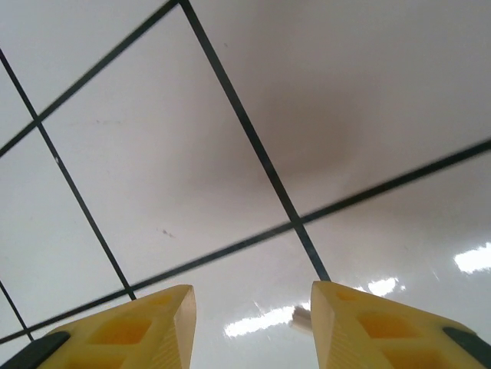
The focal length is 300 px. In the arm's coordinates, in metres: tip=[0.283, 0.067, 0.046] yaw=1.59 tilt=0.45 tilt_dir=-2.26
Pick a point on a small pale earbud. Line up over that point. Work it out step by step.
Small pale earbud: pixel (301, 317)
Where the gripper would land: (281, 255)
Gap right in the image ≈ 0.008 m
Gap up in the image ≈ -0.028 m
Image right, in the arm's axes = (cos(yaw), sin(yaw)) = (cos(1.59), sin(1.59)) = (-0.019, 1.000)
Image up, in the arm's axes = (-sin(yaw), cos(yaw)) = (-1.000, -0.019)
Move = gap right · image right + gap up · image up = 0.008 · (-0.019, 1.000) + (-0.028) · (-1.000, -0.019) = (0.028, 0.009) m
New position = tip + move = (0.283, 0.067) + (0.028, 0.009) = (0.311, 0.076) m
Distance to move = √(0.028² + 0.009²) = 0.029 m
Lined up before moving (within 0.02 m)? 0.029 ≥ 0.02, so no
